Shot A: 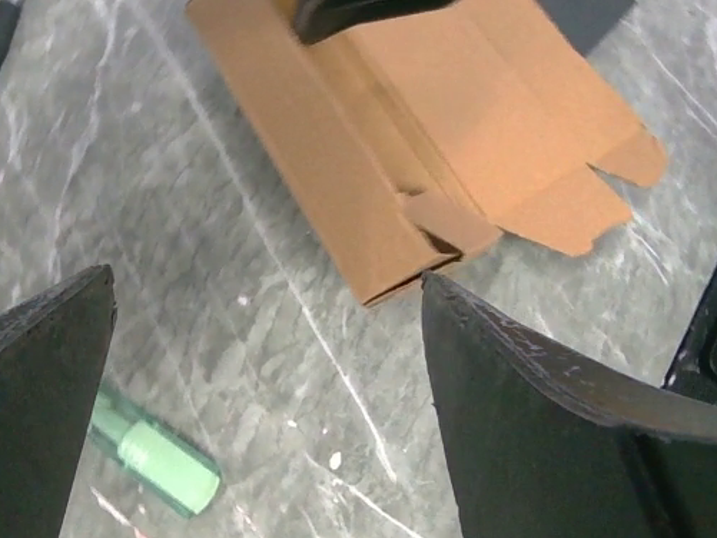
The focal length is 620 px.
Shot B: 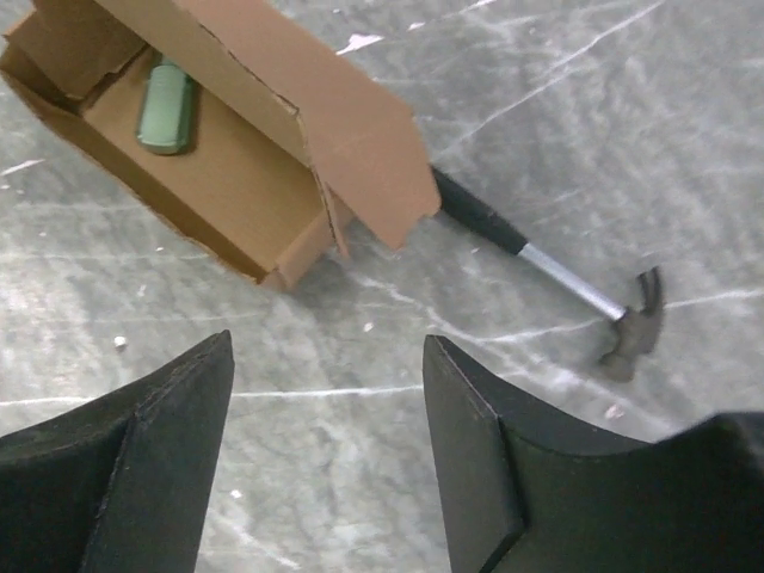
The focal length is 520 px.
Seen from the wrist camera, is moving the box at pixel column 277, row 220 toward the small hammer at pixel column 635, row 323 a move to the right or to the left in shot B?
Right
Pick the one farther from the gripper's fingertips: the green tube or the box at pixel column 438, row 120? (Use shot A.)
The box
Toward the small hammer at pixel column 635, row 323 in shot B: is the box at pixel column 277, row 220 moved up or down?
Down
